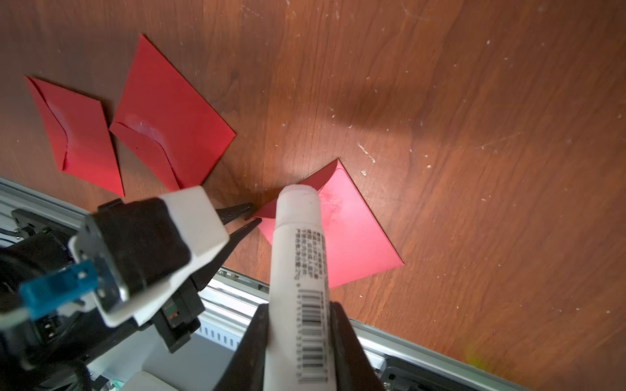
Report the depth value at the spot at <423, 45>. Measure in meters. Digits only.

0.134

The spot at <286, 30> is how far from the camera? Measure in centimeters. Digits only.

15.2

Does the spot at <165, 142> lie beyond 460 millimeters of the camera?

no

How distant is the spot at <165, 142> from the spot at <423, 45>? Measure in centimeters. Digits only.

22.7

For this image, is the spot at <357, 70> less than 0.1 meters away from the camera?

no

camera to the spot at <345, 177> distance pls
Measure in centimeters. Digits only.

18.1

